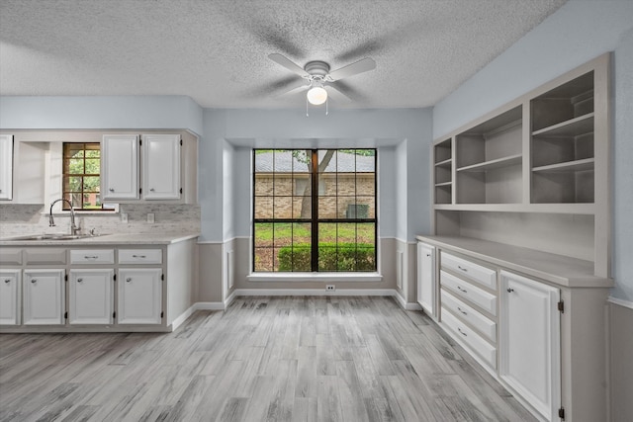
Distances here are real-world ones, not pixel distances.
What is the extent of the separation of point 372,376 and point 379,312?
148 centimetres

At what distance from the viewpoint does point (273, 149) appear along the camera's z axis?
4.75 meters

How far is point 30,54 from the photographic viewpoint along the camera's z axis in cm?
264

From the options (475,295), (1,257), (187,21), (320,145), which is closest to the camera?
(187,21)

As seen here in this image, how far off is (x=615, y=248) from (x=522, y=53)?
59.6 inches

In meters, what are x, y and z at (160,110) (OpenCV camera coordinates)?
(-1.75, -1.13, 3.60)

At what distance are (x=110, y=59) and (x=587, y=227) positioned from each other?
3.89 metres

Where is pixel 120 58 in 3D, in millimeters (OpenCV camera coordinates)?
(-1655, -1284, 2703)

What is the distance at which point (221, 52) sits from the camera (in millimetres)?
2586

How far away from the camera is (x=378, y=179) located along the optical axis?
15.4ft

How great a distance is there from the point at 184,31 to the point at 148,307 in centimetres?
257

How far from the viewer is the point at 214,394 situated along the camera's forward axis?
220 cm

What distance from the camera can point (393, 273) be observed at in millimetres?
4598

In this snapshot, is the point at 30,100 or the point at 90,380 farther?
the point at 30,100

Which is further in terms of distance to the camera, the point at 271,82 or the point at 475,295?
the point at 271,82

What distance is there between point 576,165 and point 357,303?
9.62 ft

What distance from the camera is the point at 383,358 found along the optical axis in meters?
2.72

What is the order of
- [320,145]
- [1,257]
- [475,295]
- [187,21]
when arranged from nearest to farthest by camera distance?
[187,21], [475,295], [1,257], [320,145]

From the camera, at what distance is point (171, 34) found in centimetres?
231

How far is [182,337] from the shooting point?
319 centimetres

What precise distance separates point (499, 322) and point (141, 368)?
8.98 ft

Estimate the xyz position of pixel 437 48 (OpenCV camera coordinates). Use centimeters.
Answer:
(96, -128, 253)

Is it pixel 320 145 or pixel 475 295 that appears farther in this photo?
pixel 320 145
